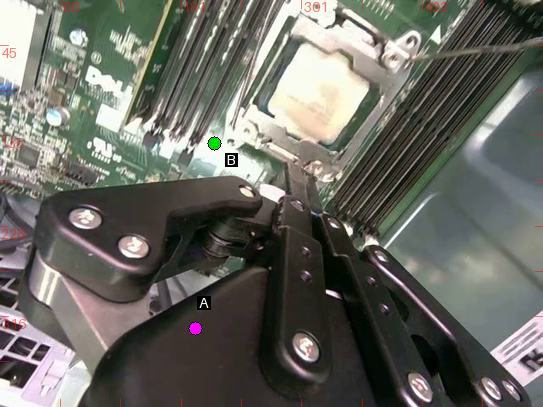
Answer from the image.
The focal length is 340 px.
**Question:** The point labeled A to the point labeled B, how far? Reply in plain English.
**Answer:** Just about 148 millimeters.

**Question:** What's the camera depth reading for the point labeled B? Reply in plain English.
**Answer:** Around 197 millimeters.

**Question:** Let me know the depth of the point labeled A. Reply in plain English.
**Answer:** The point labeled A sits about 63 millimeters away.

